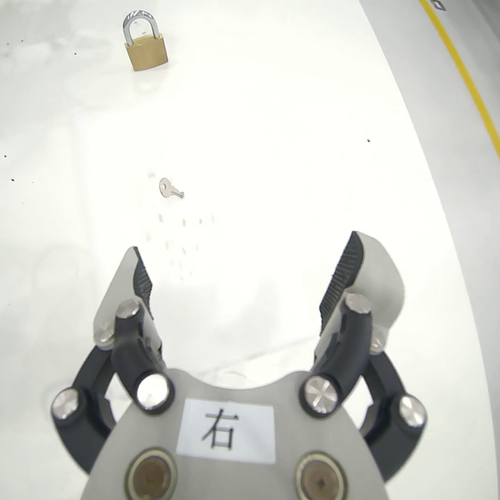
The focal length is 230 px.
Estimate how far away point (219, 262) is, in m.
0.230
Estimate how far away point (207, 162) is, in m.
0.252
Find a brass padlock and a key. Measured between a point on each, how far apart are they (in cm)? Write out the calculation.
Brass padlock: at (147, 52), depth ≈ 25.6 cm
Key: at (166, 188), depth ≈ 24.3 cm
Difference across the image ≈ 16.6 cm
Depth difference = 25.6 − 24.3 = 1.3 cm
Straight-line distance = √(difference across the image² + depth difference²) = √(16.6² + 1.3²) = 16.7 cm
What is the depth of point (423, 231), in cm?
25.4
